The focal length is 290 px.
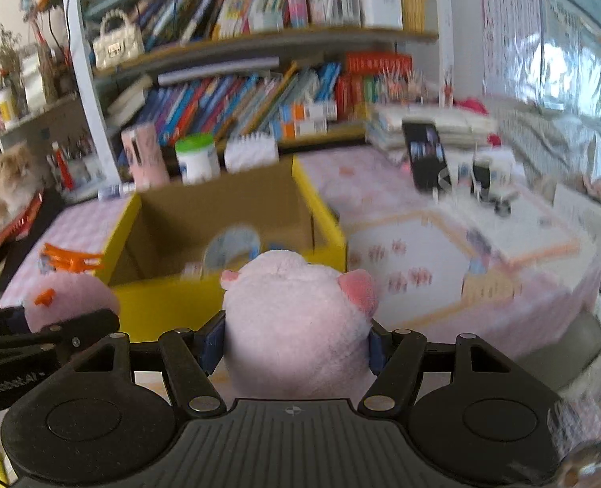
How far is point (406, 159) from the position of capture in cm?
61.2

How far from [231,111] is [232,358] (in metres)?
0.748

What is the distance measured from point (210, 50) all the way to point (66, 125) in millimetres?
623

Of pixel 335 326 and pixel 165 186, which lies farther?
pixel 165 186

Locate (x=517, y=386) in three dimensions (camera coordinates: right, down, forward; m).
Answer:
(0.055, 0.036, 0.054)

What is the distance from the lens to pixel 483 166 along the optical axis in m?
0.491

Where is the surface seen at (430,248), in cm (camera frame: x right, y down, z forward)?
(19.0, 0.7, 40.7)

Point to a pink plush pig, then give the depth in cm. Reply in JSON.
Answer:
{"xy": [298, 320], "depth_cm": 10.3}

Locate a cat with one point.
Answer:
(7,181)

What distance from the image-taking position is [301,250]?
1.394ft

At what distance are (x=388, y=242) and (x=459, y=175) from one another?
0.249 meters

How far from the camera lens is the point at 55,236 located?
21.36 inches

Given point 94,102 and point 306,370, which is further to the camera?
point 94,102

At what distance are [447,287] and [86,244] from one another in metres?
0.643

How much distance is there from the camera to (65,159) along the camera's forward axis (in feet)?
2.461

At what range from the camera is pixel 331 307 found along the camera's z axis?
106 millimetres

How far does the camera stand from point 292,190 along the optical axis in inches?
16.96

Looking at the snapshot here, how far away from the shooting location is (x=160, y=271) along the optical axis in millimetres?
411

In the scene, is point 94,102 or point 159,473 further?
point 94,102
